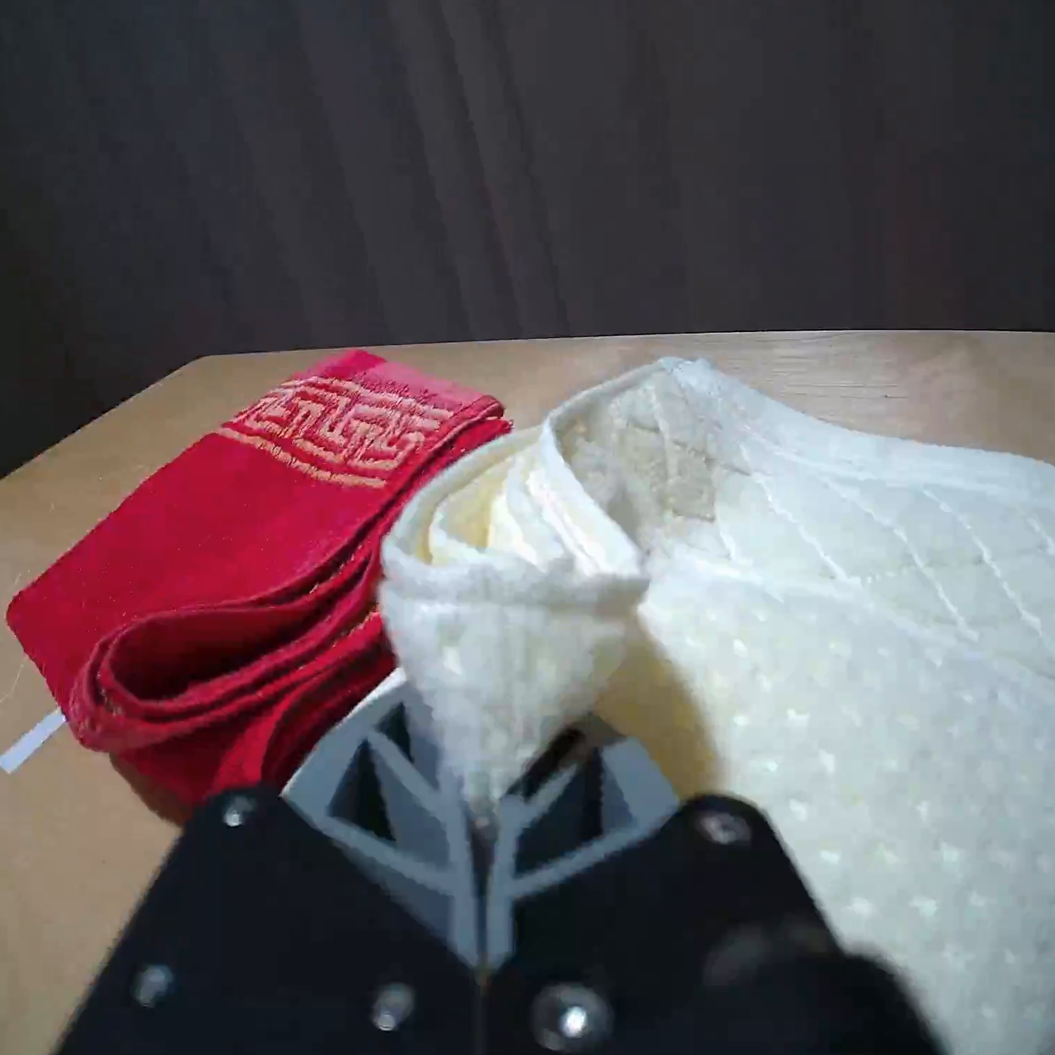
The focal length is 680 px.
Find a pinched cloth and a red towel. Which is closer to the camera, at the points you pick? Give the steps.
Pinched cloth: at (497, 670), depth: about 9.3 cm
Red towel: at (214, 572), depth: about 24.1 cm
Compare the depths: 9.3 < 24.1
Closer: pinched cloth
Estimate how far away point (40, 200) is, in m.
1.659
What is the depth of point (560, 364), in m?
0.417
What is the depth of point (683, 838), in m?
0.073
